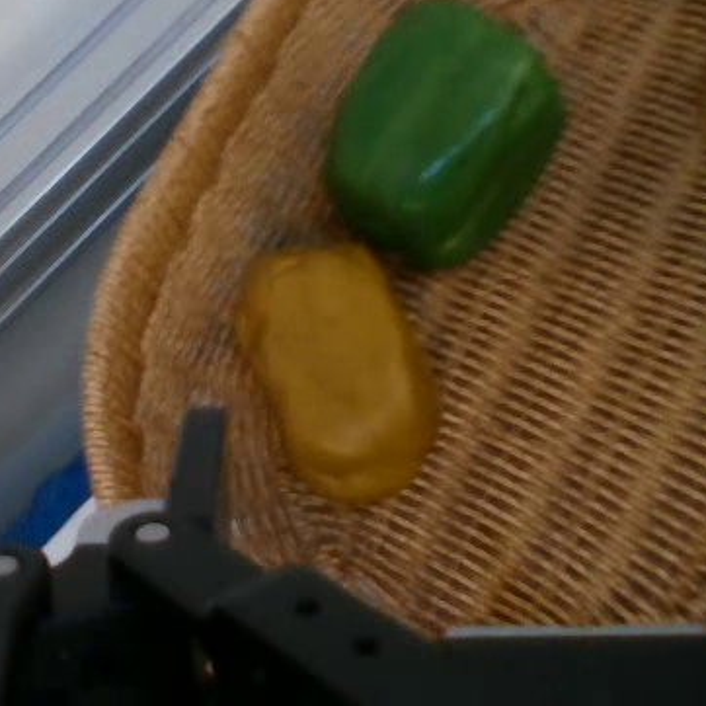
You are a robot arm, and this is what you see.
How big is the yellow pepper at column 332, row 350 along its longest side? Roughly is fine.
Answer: 9 cm
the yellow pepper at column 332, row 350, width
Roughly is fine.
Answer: 5 cm
